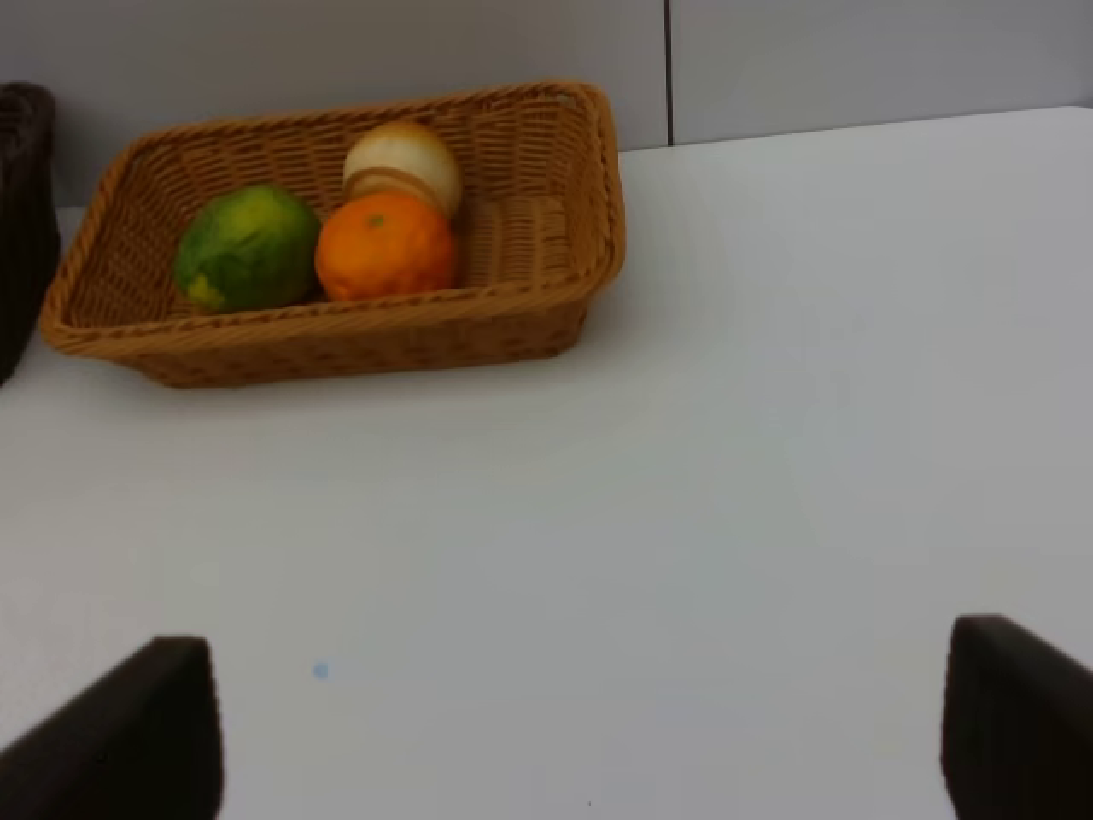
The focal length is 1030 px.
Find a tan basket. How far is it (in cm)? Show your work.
Pixel: (342, 342)
Edge pixels: (56, 277), (624, 210)
Size in pixels = √((624 − 56)² + (277 − 210)²) = 572 px
True size ≈ 29.7 cm
Depth = focal length × true size ÷ size in pixels = 1030 × 29.7 ÷ 572 = 53.5 cm
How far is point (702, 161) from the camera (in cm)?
66.8
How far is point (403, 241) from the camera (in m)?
0.53
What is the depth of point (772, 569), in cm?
44.2
